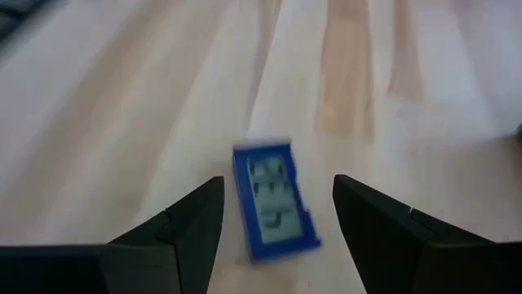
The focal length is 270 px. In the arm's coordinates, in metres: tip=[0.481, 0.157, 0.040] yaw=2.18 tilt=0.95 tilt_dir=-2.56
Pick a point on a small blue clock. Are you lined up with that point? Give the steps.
Small blue clock: at (280, 229)
Where the gripper would land, going straight down: (277, 219)
Error right in the picture ≈ 0.001 m
Error up in the picture ≈ -0.006 m
Picture right, in the arm's axes = (cos(yaw), sin(yaw)) = (cos(2.18), sin(2.18)) = (-0.572, 0.820)
Picture up, in the arm's axes = (-sin(yaw), cos(yaw)) = (-0.820, -0.572)
Move = error right × picture right + error up × picture up = 0.001 × (-0.572, 0.820) + (-0.006) × (-0.820, -0.572) = (0.004, 0.004) m
New position = tip + move = (0.481, 0.157) + (0.004, 0.004) = (0.485, 0.161) m
Length of the move = √(0.004² + 0.004²) = 0.006 m
Lined up (within 0.02 m)? 0.006 < 0.02, so yes
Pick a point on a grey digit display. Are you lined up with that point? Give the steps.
Grey digit display: at (272, 192)
Where the gripper would land, going straight down: (277, 219)
Error right in the picture ≈ -0.003 m
Error up in the picture ≈ 0.015 m
Picture right, in the arm's axes = (cos(yaw), sin(yaw)) = (cos(2.18), sin(2.18)) = (-0.572, 0.820)
Picture up, in the arm's axes = (-sin(yaw), cos(yaw)) = (-0.820, -0.572)
Move = error right × picture right + error up × picture up = -0.003 × (-0.572, 0.820) + 0.015 × (-0.820, -0.572) = (-0.011, -0.011) m
New position = tip + move = (0.481, 0.157) + (-0.011, -0.011) = (0.470, 0.146) m
Length of the move = √((-0.011)² + (-0.011)²) = 0.016 m
Lined up (within 0.02 m)? 0.016 < 0.02, so yes
